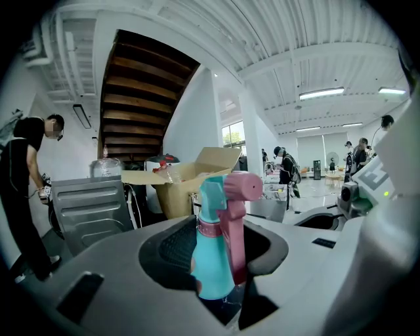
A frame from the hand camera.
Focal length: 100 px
Which object has the greater depth, pixel (x=150, y=102) or pixel (x=210, y=161)? Answer in a sentence. Pixel (x=150, y=102) sits farther back.
what depth is pixel (x=292, y=159) at
Answer in a sentence. It's about 1.75 metres away.
I'd like to know how much farther pixel (x=260, y=151) is than pixel (x=194, y=99) from where the camera is. Tell me briefly. Approximately 0.31 metres.
Pixel (x=281, y=88) is how far from the camera? Tell me briefly. Estimated at 1.70 metres.
Estimate depth: pixel (x=171, y=110). Answer in a sentence. I'd estimate 1.63 metres.
